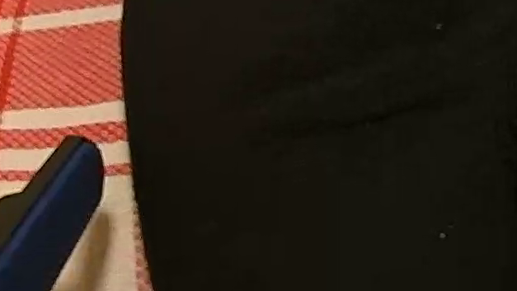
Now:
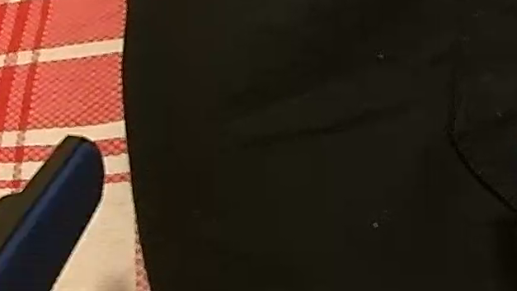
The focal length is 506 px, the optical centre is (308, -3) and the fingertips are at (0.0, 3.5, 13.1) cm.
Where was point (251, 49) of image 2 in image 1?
[273, 15]
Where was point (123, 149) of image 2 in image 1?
[120, 136]
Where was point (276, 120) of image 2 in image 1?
[305, 99]
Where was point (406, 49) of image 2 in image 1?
[452, 17]
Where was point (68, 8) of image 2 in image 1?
out of view
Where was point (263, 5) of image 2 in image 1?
out of view
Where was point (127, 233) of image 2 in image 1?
[126, 229]
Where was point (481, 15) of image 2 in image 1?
out of view
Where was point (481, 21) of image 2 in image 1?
out of view
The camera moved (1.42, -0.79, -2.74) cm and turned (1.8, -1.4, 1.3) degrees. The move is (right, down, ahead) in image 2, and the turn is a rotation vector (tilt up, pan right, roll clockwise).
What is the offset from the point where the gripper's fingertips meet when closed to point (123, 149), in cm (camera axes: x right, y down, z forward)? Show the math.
Same point in image 1: (120, 136)
Lens distortion: too large to triangulate
Depth ≈ 16.3 cm
Right of the camera ≈ -6.5 cm
Down from the camera ≈ 5.3 cm
From the fingertips = (right, down, depth) − fingertips = (-6.5, 5.3, 16.3) − (0.0, 3.5, 13.1) = (-6.5, 1.8, 3.2) cm
Is that point where the fingertips would close? no
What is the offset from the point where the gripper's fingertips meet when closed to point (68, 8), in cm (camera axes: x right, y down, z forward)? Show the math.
Same point in image 1: out of view, so can't triangulate
Depth ≈ 21.3 cm
Right of the camera ≈ -11.0 cm
Down from the camera ≈ 0.5 cm
From the fingertips = (right, down, depth) − fingertips = (-11.0, 0.5, 21.3) − (0.0, 3.5, 13.1) = (-11.0, -3.0, 8.2) cm
Is that point where the fingertips would close? no
